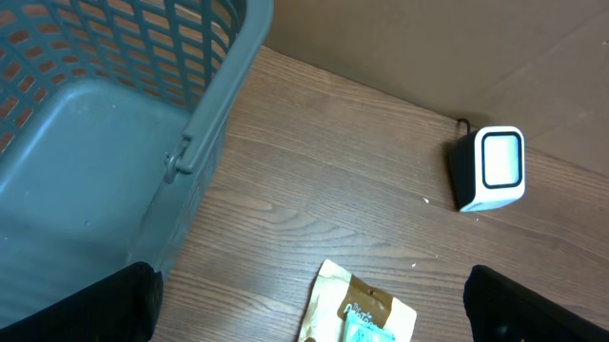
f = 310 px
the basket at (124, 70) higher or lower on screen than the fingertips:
higher
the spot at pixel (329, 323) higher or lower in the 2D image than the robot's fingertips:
lower
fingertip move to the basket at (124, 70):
23.0 centimetres left, then 1.7 centimetres up, then 33.3 centimetres forward
